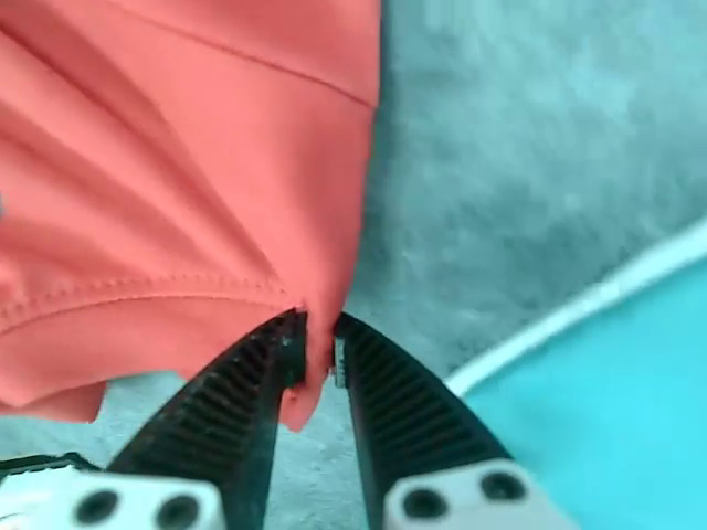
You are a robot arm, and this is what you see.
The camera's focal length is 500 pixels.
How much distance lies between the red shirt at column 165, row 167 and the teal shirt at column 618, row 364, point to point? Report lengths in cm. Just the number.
14.4

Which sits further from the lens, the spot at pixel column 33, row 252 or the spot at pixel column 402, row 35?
spot at pixel column 33, row 252

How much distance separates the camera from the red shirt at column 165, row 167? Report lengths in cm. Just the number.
14.5

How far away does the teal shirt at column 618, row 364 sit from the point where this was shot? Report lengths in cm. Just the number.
14.8

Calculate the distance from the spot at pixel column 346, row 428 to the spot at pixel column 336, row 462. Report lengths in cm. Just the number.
2.3

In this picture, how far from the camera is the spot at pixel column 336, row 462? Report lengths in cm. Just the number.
21.5

